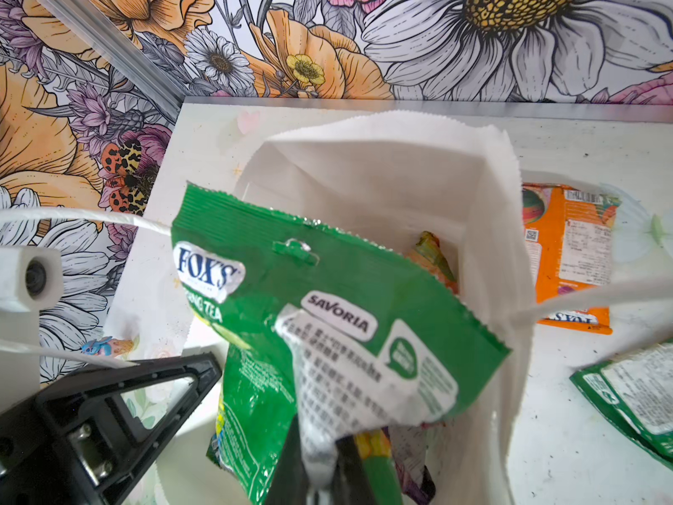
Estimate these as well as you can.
If I'm looking through this camera, how far away is the spot at pixel (62, 393)? Tell me briefly.

The z-distance from the camera to the spot at pixel (62, 393) is 0.123m.

Report the depth value at the spot at pixel (366, 69). Tell me briefly.

The spot at pixel (366, 69) is at a depth of 0.431m.

Give the depth of the spot at pixel (33, 342) relative to the camera. Tell me briefly.

The distance between the lens and the spot at pixel (33, 342) is 0.138m.

